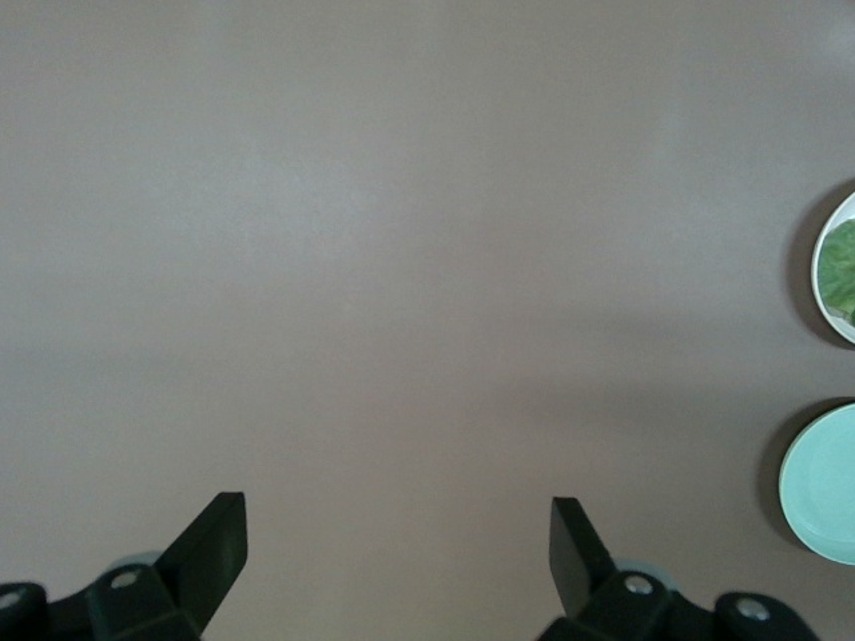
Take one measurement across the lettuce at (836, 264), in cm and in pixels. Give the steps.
Actual size ≈ 9.5 cm
Opposite edges: (836, 227), (836, 314)
Size in pixels = 314 - 227 = 87 px
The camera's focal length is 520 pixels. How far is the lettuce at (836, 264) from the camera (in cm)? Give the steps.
Depth = focal length * actual size / size in pixels = 520 * 9.5 / 87 = 56.8 cm
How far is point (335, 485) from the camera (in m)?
0.643
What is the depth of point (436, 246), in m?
0.594
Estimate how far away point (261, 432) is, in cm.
63.7
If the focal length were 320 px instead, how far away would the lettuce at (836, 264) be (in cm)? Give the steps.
Depth = focal length * actual size / size in pixels = 320 * 9.5 / 87 = 34.9 cm
